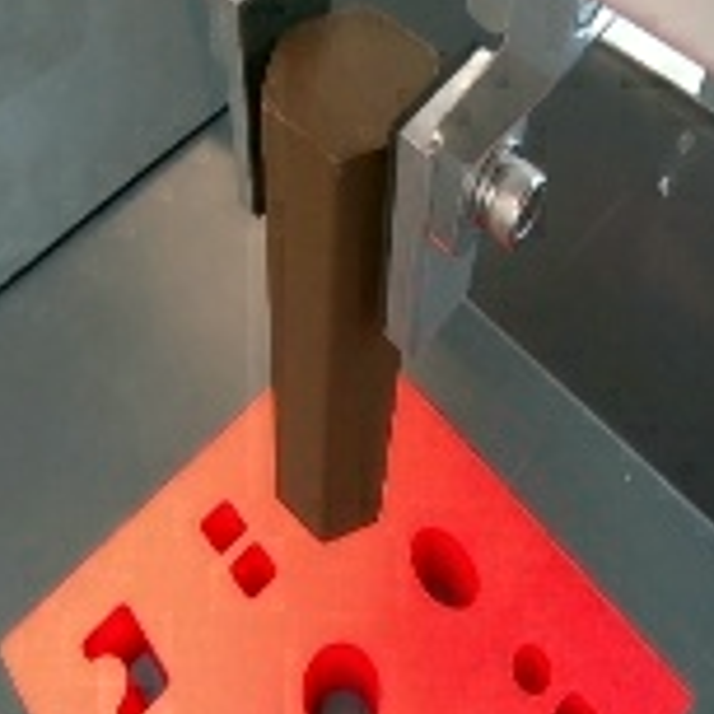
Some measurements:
(1) At what distance from the camera does the point at (137, 226) appear? Tell me briefly.
Solution: I'd say 52.6 cm.
(2) How far away does the point at (627, 100) sit from the point where this was shot? Tell me briefly.
Solution: Estimated at 35.8 cm.
(3) Where along the depth axis is the point at (436, 254), counting from the camera? Tell me briefly.
Solution: Estimated at 12.5 cm.
(4) Estimate the true distance between the point at (184, 543) and the point at (137, 226). Tell me briefly.
Solution: Around 23.1 cm, point to point.
(5) Estimate the distance that separates the point at (63, 697) and the point at (436, 254). Tell me briefly.
Solution: Straight line: 27.7 cm.
(6) Say which is nearer to the lens: the point at (165, 16) or the point at (63, 697). Tell me briefly.
Solution: The point at (63, 697) is nearer the lens.
